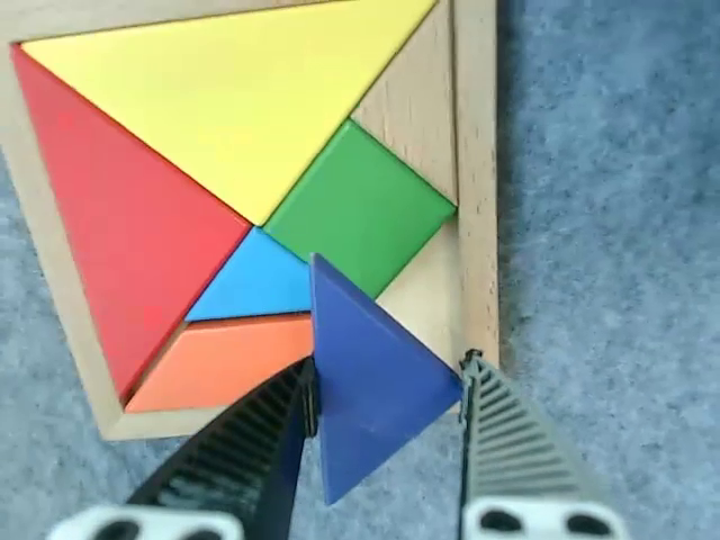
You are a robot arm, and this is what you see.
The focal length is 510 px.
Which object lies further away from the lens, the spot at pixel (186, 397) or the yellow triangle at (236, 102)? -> It would be the spot at pixel (186, 397).
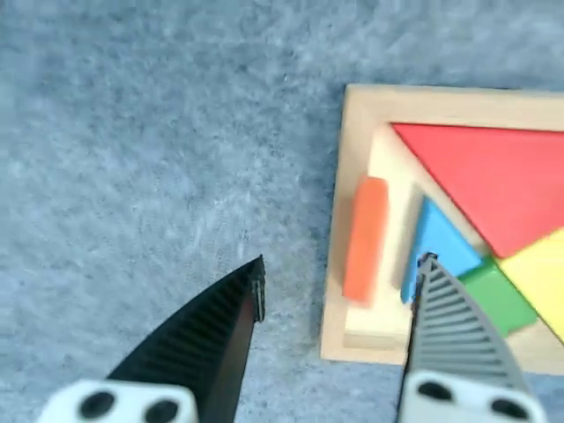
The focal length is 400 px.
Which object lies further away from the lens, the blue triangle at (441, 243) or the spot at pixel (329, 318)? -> It would be the spot at pixel (329, 318).
